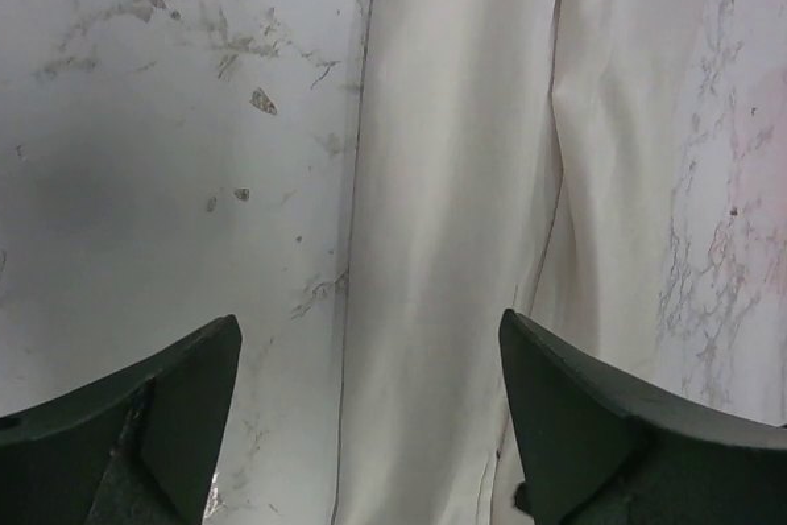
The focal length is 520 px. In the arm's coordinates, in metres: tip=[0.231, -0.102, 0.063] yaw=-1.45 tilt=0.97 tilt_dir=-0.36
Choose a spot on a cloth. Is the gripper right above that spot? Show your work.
Cloth: at (525, 66)
Going straight down, the gripper lands at: (285, 306)
Gap right in the image ≈ 0.130 m
Gap up in the image ≈ 0.111 m
Image right, in the arm's axes = (cos(yaw), sin(yaw)) = (cos(-1.45), sin(-1.45)) = (0.121, -0.993)
Image up, in the arm's axes = (-sin(yaw), cos(yaw)) = (0.993, 0.121)
Move = gap right · image right + gap up · image up = 0.130 · (0.121, -0.993) + 0.111 · (0.993, 0.121) = (0.126, -0.116) m
Target = tip + move = (0.231, -0.102) + (0.126, -0.116) = (0.357, -0.218) m
Length of the move = √(0.126² + (-0.116)²) = 0.171 m
Lined up (within 0.02 m)? 0.171 ≥ 0.02, so no
